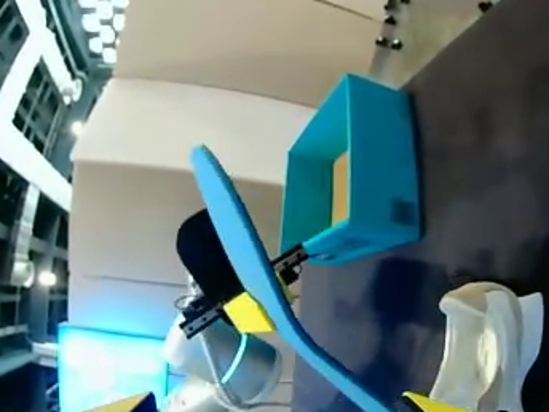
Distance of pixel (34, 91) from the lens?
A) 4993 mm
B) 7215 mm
A
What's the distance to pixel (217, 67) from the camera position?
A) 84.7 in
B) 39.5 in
A
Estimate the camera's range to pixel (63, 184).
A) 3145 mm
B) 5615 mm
B
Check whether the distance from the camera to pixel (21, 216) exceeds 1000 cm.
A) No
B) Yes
A
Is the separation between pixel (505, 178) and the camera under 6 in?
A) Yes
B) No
B
